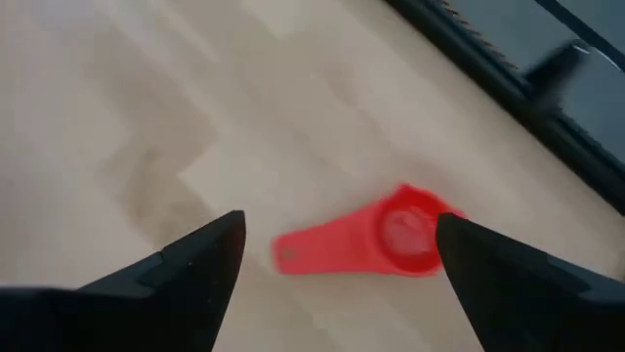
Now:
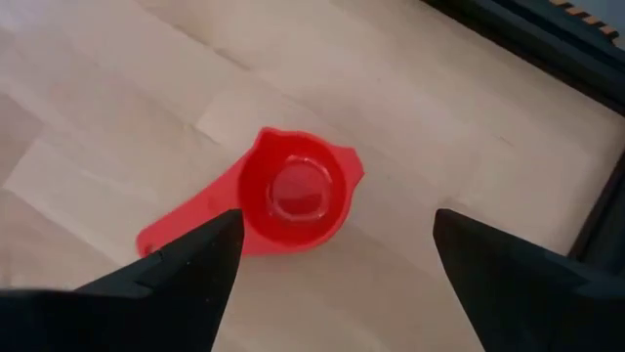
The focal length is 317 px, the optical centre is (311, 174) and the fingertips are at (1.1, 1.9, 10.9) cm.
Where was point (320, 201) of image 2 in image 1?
[426, 245]
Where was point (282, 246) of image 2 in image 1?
[399, 270]
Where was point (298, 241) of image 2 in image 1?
[409, 269]
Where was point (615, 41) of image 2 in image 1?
out of view
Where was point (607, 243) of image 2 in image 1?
out of view
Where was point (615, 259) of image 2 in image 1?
out of view
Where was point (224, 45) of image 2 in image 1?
[364, 107]
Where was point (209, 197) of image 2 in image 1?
[349, 224]
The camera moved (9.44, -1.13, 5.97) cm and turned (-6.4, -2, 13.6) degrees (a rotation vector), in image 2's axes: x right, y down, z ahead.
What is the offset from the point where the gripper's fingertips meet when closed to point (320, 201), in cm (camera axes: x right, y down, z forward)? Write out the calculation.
Match in image 1: (426, 245)
Lens distortion: small
Without the rotation = (426, 245) rotated by (6.4, 2, -13.6) degrees = (446, 180)
Disparity in x = 446 - 320 = 126 px
Pixels from centre = 446 - 311 = 135 px
Depth = (focal length × move right - pixels from centre × move ahead) / disparity = (317 × 9.44 - 135 × 5.97) / 126 = (2992.48 - 805.95) / 126 = 2186.53 / 126 = 17.4 cm
Right of the camera = (x - centre x) × depth / focal length = (320 - 311) × 17.4 / 317 = 0.5 cm
Down from the camera = (y - centre y) × depth / focal length = (201 - 174) × 17.4 / 317 = 1.5 cm
Offset = (right, down, depth) - fingertips = (0.5, 1.5, 17.4) - (1.1, 1.9, 10.9) = (-0.6, -0.4, 6.5) cm
Would the fingertips close on that exact spot? no
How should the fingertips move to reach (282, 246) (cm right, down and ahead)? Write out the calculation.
Match in image 1: (399, 270)
Lens distortion: small
Without the rotation = (399, 270) rotated by (6.4, 2, -13.6) degrees = (425, 210)
Disparity in x = 425 - 282 = 143 px
Pixels from centre = 425 - 311 = 114 px
Depth = (focal length × move right - pixels from centre × move ahead) / disparity = (317 × 9.44 - 114 × 5.97) / 143 = (2992.48 - 680.58) / 143 = 2311.9 / 143 = 16.2 cm
Right of the camera = (x - centre x) × depth / focal length = (282 - 311) × 16.2 / 317 = -1.5 cm
Down from the camera = (y - centre y) × depth / focal length = (246 - 174) × 16.2 / 317 = 3.7 cm
Offset = (right, down, depth) - fingertips = (-1.5, 3.7, 16.2) - (1.1, 1.9, 10.9) = (-2.6, 1.8, 5.3) cm
Would the fingertips close on that exact spot? no
